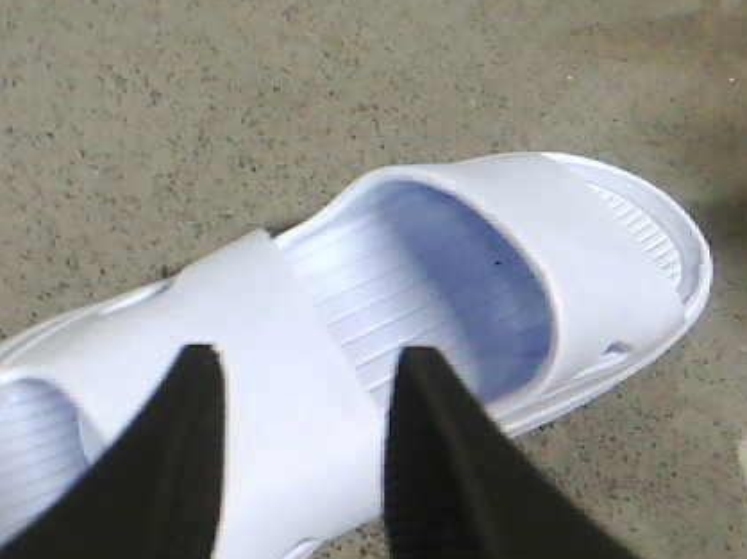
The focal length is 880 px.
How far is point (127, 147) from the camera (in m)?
0.35
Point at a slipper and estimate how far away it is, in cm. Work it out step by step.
Position in the image: (553, 272)
Edges: (229, 245), (357, 524)
Span in the image = sqrt((357 - 229)^2 + (524 - 245)^2) = 307 px
Real span: about 9.2 cm
Depth = focal length * real span / span in the image = 880 * 9.2 / 307 = 26.4 cm
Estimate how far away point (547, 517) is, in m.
0.08
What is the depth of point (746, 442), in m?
0.42
